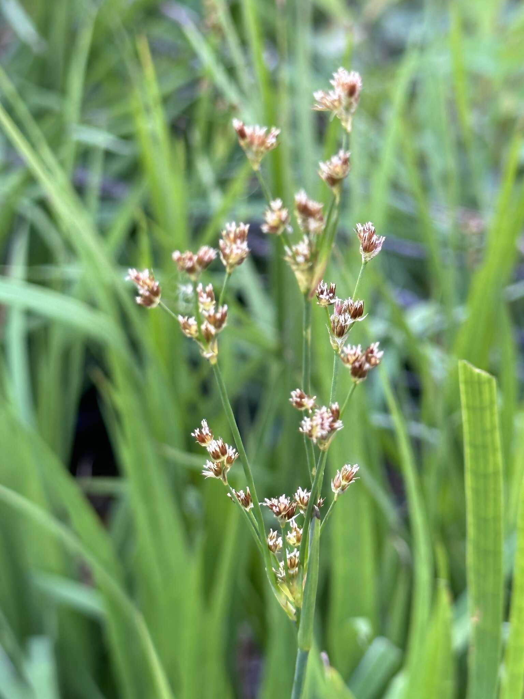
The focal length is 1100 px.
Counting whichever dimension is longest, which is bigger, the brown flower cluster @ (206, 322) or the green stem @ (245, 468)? The green stem
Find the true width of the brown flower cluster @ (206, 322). 0.8 centimetres
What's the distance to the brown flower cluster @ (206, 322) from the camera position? 18.7 centimetres
